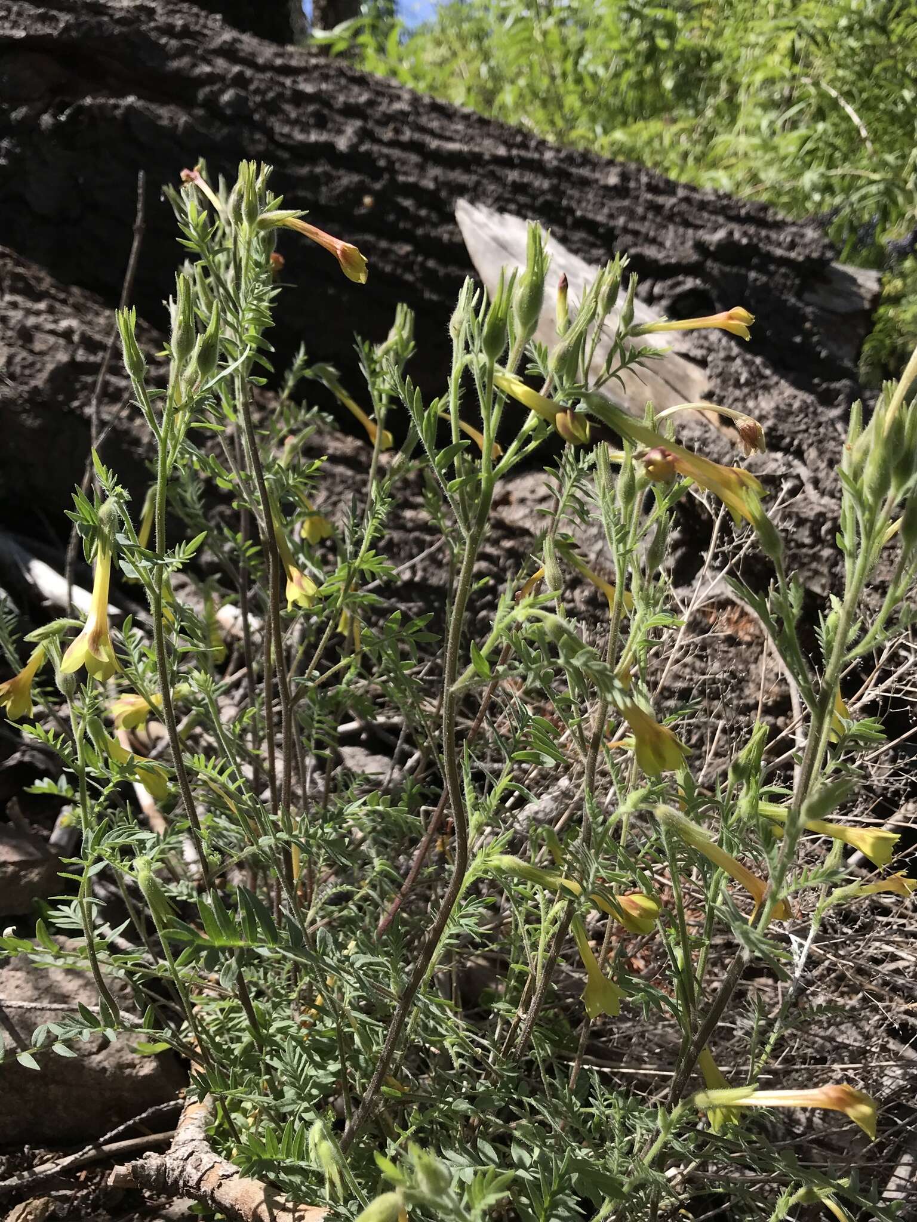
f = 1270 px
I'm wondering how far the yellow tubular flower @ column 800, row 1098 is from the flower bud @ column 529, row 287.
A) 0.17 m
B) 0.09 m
A)
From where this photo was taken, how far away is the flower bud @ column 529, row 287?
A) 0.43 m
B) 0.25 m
B)
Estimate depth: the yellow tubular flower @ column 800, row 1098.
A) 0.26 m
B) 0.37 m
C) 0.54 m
A)
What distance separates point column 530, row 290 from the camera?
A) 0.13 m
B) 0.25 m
B)
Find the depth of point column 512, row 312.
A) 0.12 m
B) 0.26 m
B)
